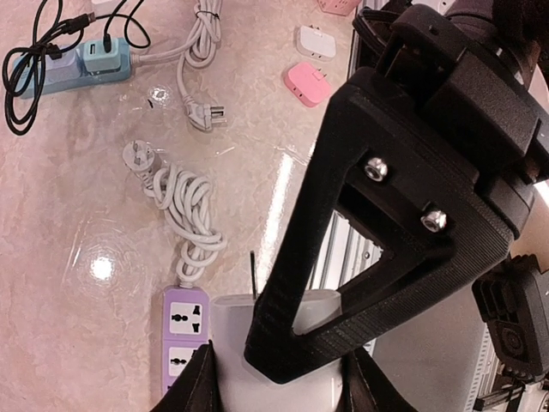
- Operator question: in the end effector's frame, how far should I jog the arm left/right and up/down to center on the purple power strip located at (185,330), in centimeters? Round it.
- Left: 9 cm / down: 16 cm.
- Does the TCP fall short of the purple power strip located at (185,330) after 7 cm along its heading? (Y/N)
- Y.
